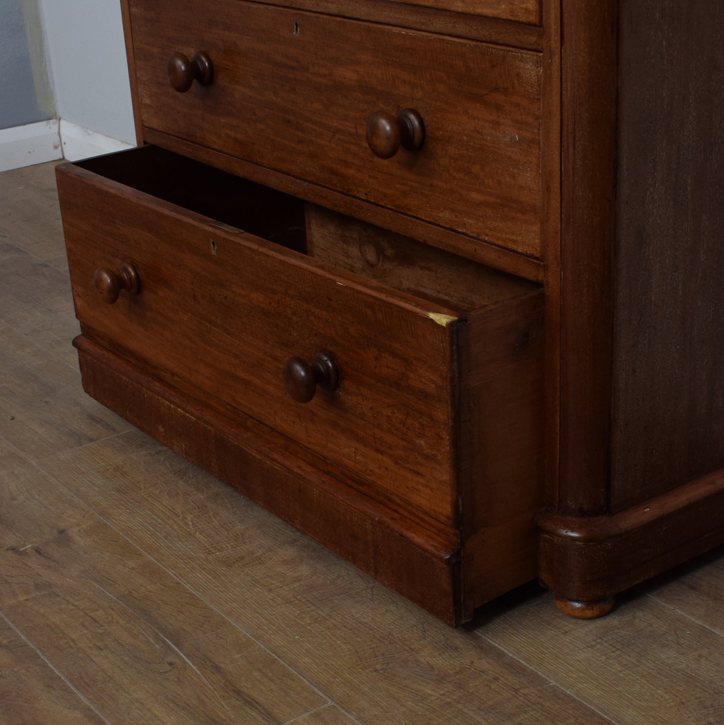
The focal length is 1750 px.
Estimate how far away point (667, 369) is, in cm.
252.9
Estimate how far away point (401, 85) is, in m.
2.551
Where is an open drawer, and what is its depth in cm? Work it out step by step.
Position in the image: (318, 335)
Edges: (61, 193), (539, 458)
Size in the image = √((539 − 61)² + (458 − 193)²) = 547 px
Physical size ≈ 84.0 cm
Depth = focal length × physical size / size in the image = 1750 × 84.0 / 547 = 268.7 cm
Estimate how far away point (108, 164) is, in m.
3.152
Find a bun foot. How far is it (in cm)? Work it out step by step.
Position in the image: (585, 607)
Edges: (556, 605), (612, 608)
Size in the image = √((612 − 556)² + (608 − 605)²) = 56 px
Physical size ≈ 8.4 cm
Depth = focal length × physical size / size in the image = 1750 × 8.4 / 56 = 262.5 cm
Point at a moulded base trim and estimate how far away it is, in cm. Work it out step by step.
Position in the image: (282, 483)
Edges: (73, 344), (459, 593)
Size in the image = √((459 − 73)² + (593 − 344)²) = 459 px
Physical size ≈ 73.4 cm
Depth = focal length × physical size / size in the image = 1750 × 73.4 / 459 = 279.8 cm
